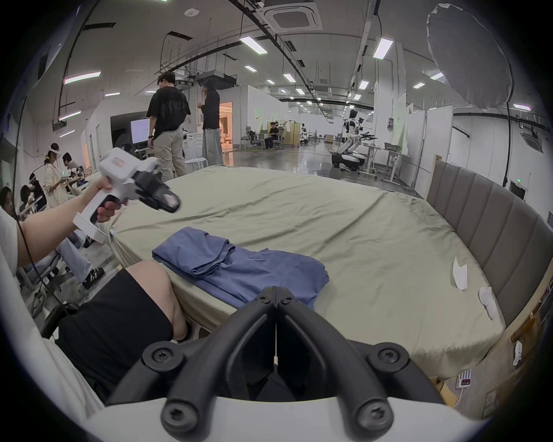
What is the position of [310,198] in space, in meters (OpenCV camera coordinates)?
(0.168, -0.112, 0.787)

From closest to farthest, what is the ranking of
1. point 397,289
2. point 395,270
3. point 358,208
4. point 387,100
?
point 397,289, point 395,270, point 358,208, point 387,100

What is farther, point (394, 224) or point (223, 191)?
point (223, 191)

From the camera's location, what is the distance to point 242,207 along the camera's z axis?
0.665 meters

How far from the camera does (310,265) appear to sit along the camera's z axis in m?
0.352

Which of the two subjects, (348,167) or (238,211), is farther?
(348,167)

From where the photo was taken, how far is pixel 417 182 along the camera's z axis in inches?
98.61

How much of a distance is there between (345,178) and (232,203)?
3.018 meters

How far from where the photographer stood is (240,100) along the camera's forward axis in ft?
19.506

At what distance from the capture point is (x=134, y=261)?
0.394 m

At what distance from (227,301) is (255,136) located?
7.287 metres

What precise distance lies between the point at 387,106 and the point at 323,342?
22.371ft

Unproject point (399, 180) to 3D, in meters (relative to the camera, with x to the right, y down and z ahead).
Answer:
(3.142, -1.050, 3.342)

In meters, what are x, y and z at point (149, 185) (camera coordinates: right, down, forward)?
(-0.246, -0.070, 0.252)

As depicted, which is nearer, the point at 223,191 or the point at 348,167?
the point at 223,191

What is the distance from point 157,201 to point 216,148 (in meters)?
2.211

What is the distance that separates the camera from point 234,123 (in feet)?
21.527

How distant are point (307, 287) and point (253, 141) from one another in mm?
7199

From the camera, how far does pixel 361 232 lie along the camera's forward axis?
1.771ft

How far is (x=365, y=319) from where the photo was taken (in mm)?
264

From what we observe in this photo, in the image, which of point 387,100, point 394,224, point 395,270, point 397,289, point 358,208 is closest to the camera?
point 397,289

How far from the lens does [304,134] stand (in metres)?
6.624

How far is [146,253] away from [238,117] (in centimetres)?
780.1
